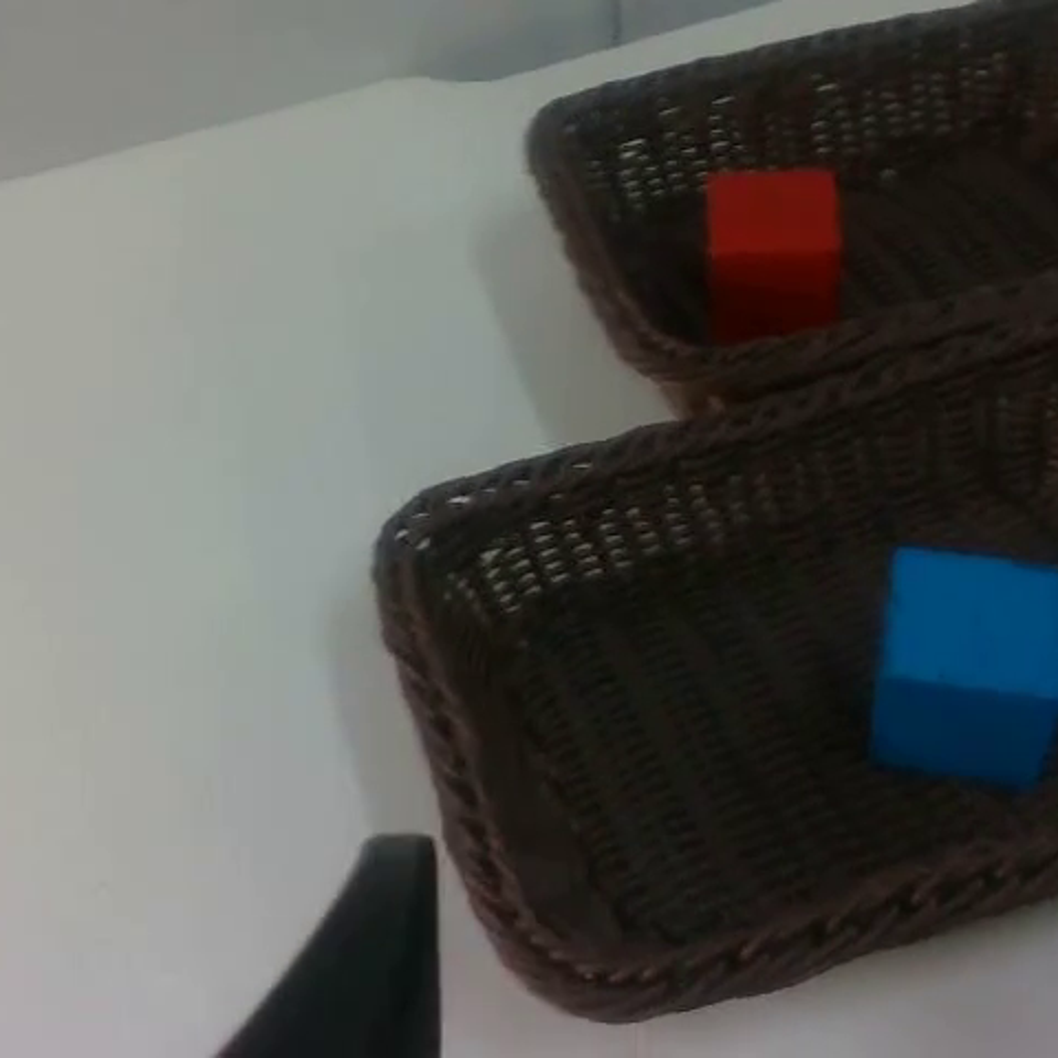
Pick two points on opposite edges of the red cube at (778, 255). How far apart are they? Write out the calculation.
True span ≈ 4.9 cm
Edge pixels: (708, 258), (840, 253)
Span in pixels = √((840 - 708)² + (258 - 253)²) = 132 px
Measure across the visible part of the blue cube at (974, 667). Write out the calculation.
True span ≈ 6.9 cm
Edge pixels: (961, 776), (988, 557)
Span in pixels = √((988 - 961)² + (776 - 557)²) = 221 px
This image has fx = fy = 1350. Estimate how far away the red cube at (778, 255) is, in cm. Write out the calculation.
Depth = focal length × true span / span in pixels = 1350 × 4.9 / 132 = 50.1 cm
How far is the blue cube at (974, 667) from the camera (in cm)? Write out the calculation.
Depth = focal length × true span / span in pixels = 1350 × 6.9 / 221 = 42.1 cm
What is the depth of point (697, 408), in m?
0.525
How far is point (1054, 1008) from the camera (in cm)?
39.1
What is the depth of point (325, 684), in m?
0.488
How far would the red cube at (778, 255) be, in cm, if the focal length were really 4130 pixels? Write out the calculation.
Depth = focal length × true span / span in pixels = 4130 × 4.9 / 132 = 153.3 cm
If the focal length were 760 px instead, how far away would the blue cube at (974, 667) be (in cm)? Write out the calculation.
Depth = focal length × true span / span in pixels = 760 × 6.9 / 221 = 23.7 cm
